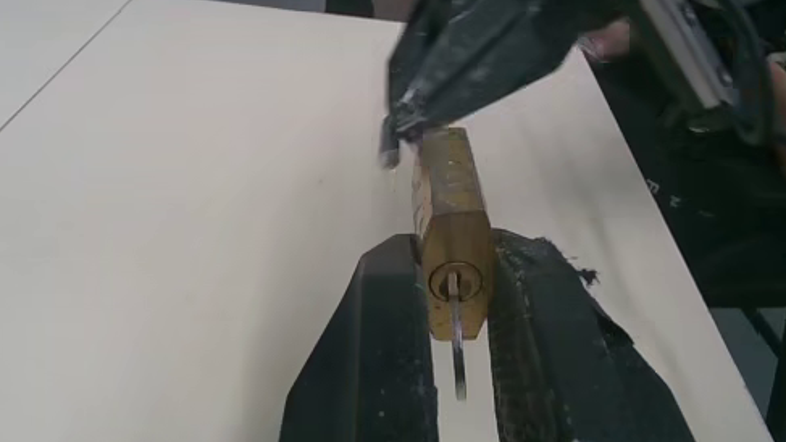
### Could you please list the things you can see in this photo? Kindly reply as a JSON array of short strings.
["brass padlock", "key", "black gripper fingers", "second dark gripper", "white tabletop"]

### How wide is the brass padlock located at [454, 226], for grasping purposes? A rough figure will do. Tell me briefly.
I'd estimate 1 centimeter.

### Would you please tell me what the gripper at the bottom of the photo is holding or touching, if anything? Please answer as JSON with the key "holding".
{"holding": "brass padlock"}

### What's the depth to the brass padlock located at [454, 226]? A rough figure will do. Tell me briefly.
Roughly 9 centimeters from the viewpoint.

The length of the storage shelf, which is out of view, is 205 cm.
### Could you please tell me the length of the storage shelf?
The storage shelf is 205 cm long.

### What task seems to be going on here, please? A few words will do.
Handling a lock and key

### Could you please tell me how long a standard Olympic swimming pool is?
A standard Olympic swimming pool is 50 metres long.

